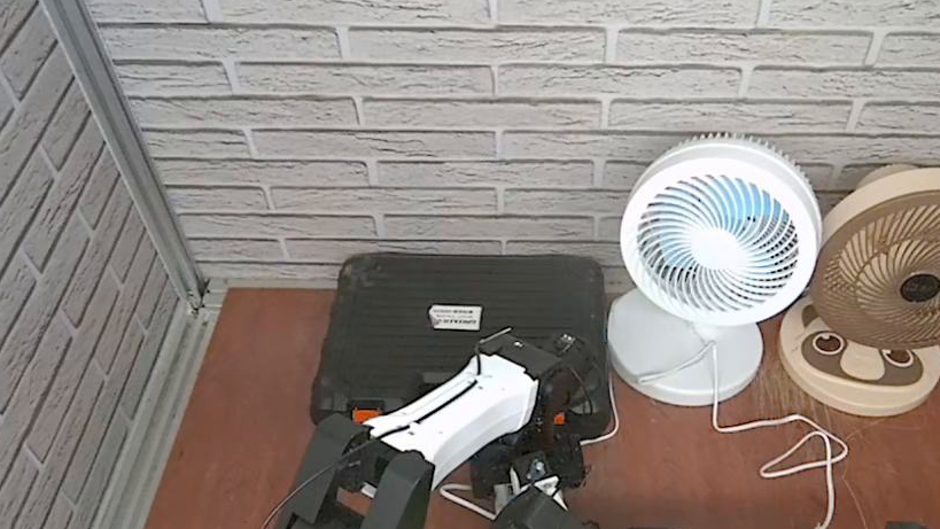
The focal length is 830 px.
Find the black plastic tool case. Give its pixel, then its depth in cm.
(390, 324), 108.1 cm
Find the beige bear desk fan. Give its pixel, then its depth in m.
(913, 265), 0.923 m
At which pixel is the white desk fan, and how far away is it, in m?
(713, 250), 0.934 m
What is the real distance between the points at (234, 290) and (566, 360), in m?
0.63
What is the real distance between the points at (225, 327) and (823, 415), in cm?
83.9
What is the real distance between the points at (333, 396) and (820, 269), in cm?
58.8
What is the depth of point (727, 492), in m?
1.02
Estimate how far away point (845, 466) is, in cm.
104.2
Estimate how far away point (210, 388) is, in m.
1.12
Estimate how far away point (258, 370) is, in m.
1.14
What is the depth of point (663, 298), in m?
0.99
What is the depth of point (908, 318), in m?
0.98
